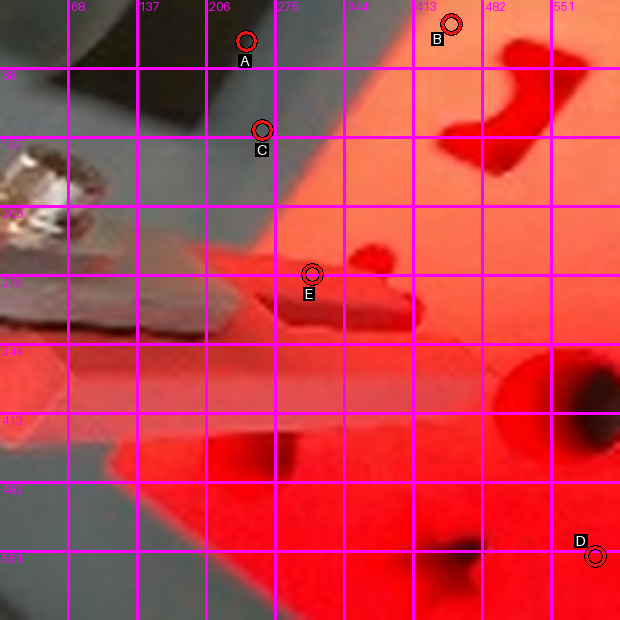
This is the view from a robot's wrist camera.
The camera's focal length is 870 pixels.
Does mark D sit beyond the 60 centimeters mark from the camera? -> no
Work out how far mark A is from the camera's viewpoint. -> The camera is 41.4 centimeters from mark A.
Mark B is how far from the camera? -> It's 31.0 centimeters away.
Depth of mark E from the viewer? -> Its depth is about 19.0 centimeters.
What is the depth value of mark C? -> The camera is 40.6 centimeters from mark C.
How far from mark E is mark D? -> It comes to 13.0 centimeters.
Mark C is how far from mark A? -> Somewhere around 4.3 centimeters.
